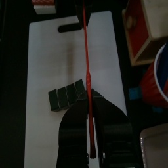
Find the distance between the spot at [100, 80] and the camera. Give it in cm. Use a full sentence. The spot at [100, 80] appears at a camera distance of 30 cm.
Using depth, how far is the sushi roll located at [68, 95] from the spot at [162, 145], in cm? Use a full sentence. Between the sushi roll located at [68, 95] and the spot at [162, 145], the distance is 25 cm.
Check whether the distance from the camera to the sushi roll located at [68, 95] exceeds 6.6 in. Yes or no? Yes
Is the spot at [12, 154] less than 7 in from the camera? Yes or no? No
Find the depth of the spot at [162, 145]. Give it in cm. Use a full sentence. The camera is separated from the spot at [162, 145] by 25 cm.
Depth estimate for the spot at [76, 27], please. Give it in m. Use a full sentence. From the viewpoint of this photo, the spot at [76, 27] is 0.34 m away.
